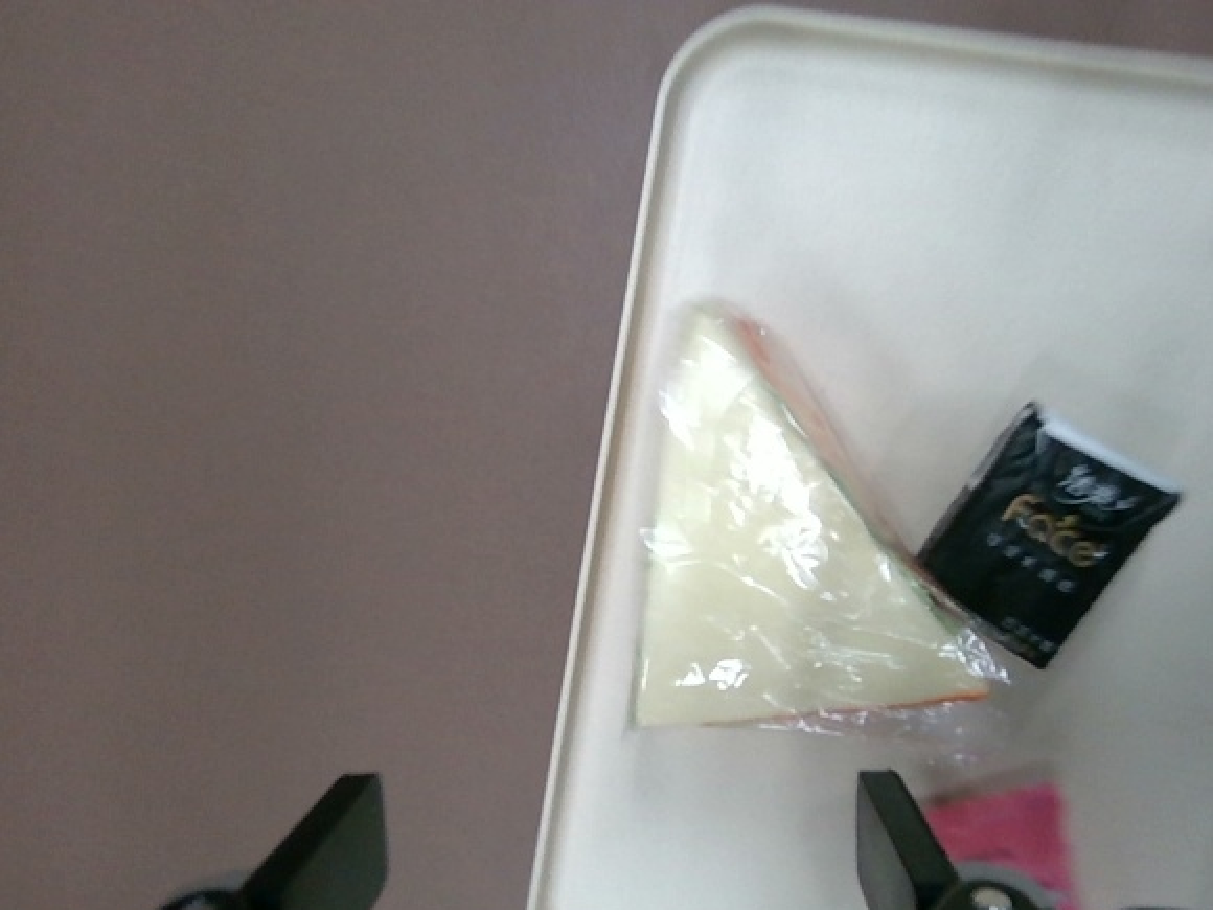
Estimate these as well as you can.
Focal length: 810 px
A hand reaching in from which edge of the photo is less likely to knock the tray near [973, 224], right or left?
Left

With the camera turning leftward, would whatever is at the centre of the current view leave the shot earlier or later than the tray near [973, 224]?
Later

